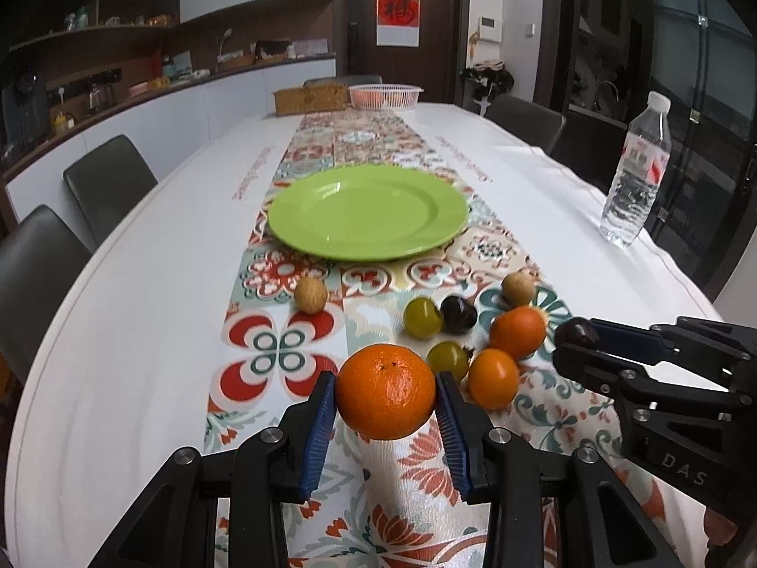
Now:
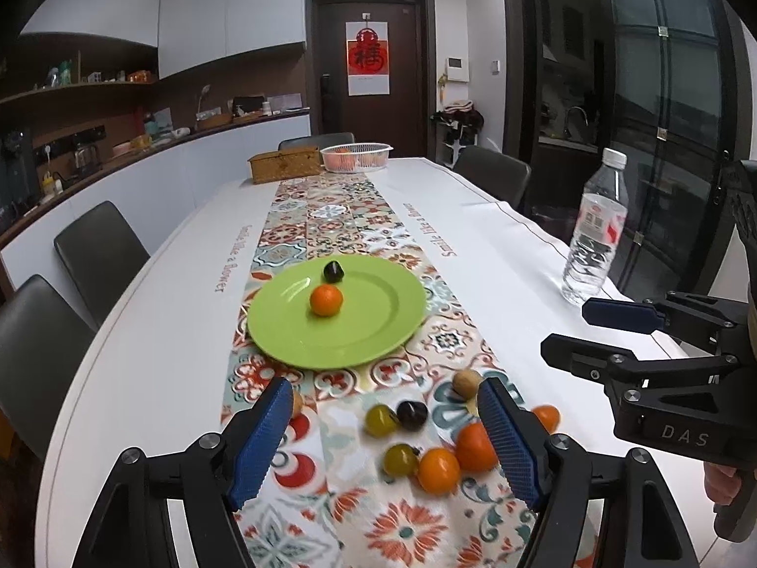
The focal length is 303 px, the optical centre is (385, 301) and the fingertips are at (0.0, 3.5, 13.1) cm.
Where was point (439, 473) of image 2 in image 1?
[496, 380]
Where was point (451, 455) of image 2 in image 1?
[509, 360]
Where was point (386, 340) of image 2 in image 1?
[426, 239]
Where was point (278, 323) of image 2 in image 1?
[303, 219]
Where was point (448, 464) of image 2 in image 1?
[506, 370]
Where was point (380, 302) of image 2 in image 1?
[416, 208]
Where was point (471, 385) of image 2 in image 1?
[525, 290]
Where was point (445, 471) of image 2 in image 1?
[504, 377]
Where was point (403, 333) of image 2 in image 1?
[445, 233]
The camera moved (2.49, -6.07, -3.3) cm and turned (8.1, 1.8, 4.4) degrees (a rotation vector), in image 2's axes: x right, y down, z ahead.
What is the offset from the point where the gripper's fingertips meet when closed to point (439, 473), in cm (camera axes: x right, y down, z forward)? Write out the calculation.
Same point in image 1: (496, 380)
Lens distortion: significant, but it mostly cancels in the depth
With the camera's turn undone = (496, 380) rotated by (-8.1, -1.8, -4.4) degrees = (498, 418)
Shift in x = 498 - 439 = 59 px
Pixels from centre = 498 - 385 = 113 px
Depth = (focal length × move right - pixels from centre × move ahead) / shift = (303 × 2.49 - 113 × (-3.3)) / 59 = (754.47 - (-372.9)) / 59 = 1127.37 / 59 = 19.1 cm
Right of the camera ≈ 3.9 cm
Down from the camera ≈ 12.3 cm
Offset = (right, down, depth) - fingertips = (3.9, 12.3, 19.1) - (0.0, 3.5, 13.1) = (3.9, 8.8, 6.0) cm
Is that point where the fingertips would close? no
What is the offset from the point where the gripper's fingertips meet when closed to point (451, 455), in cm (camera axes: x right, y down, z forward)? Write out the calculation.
Same point in image 1: (509, 360)
Lens distortion: too large to triangulate
Depth ≈ 20.0 cm
Right of the camera ≈ 4.9 cm
Down from the camera ≈ 11.4 cm
Offset = (right, down, depth) - fingertips = (4.9, 11.4, 20.0) - (0.0, 3.5, 13.1) = (4.9, 7.9, 6.9) cm
Is that point where the fingertips would close? no
